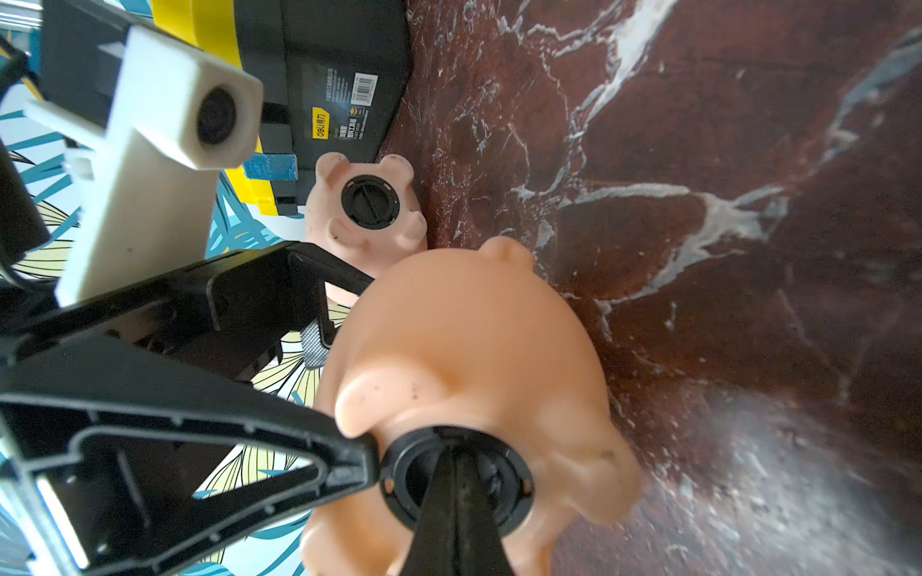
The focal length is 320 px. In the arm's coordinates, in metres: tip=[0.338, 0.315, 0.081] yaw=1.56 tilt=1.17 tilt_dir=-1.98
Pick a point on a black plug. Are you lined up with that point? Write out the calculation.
Black plug: at (399, 479)
Going straight down, the gripper lands at: (454, 468)
Error right in the picture ≈ 0.001 m
Error up in the picture ≈ 0.003 m
Picture right, in the arm's axes = (cos(yaw), sin(yaw)) = (cos(1.56), sin(1.56)) = (0.011, 1.000)
Picture up, in the arm's axes = (-sin(yaw), cos(yaw)) = (-1.000, 0.011)
Move = error right × picture right + error up × picture up = 0.001 × (0.011, 1.000) + 0.003 × (-1.000, 0.011) = (-0.003, 0.001) m
New position = tip + move = (0.338, 0.315) + (-0.003, 0.001) = (0.335, 0.316) m
Length of the move = √((-0.003)² + 0.001²) = 0.003 m
Lined up (within 0.02 m)? 0.003 < 0.02, so yes
